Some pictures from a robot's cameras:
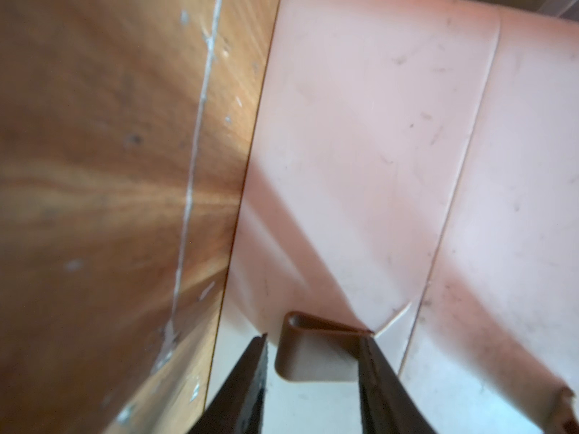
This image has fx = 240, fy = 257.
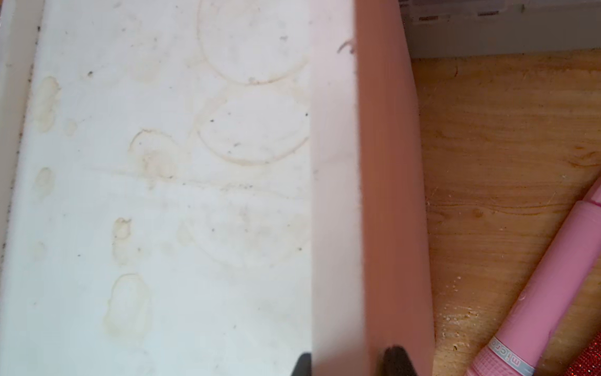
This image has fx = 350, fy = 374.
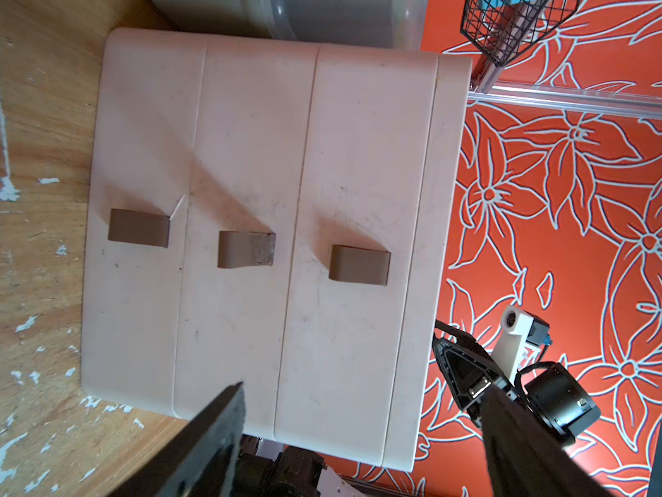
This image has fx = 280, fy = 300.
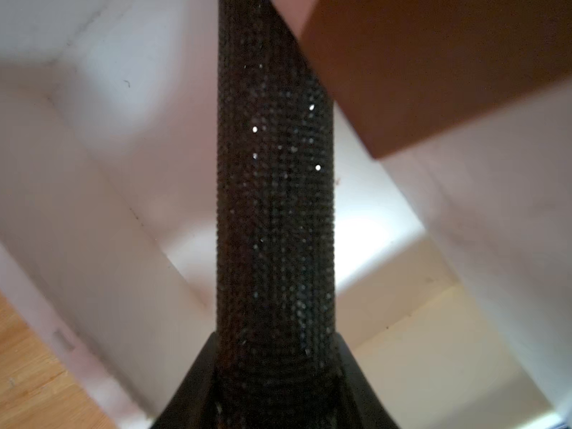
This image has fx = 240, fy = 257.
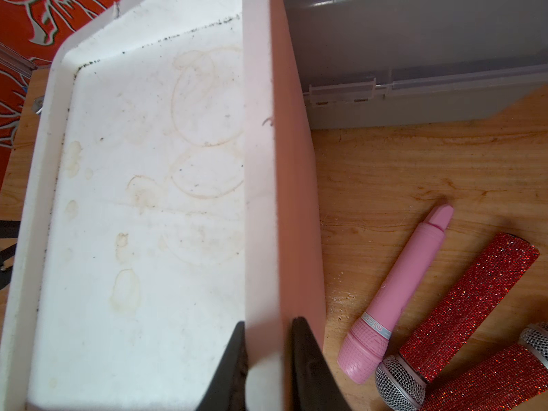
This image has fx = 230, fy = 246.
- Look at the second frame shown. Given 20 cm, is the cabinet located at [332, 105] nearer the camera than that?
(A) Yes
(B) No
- (A) Yes
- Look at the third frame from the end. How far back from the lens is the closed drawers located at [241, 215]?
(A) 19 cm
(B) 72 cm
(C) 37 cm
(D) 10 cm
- (A) 19 cm
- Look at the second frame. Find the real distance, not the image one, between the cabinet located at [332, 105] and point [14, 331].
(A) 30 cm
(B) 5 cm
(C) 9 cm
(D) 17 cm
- (D) 17 cm
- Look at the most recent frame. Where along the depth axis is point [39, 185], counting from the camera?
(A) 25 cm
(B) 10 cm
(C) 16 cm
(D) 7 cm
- (C) 16 cm
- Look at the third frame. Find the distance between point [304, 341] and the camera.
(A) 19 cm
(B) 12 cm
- (A) 19 cm
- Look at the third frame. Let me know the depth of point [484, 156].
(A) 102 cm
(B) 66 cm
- (B) 66 cm
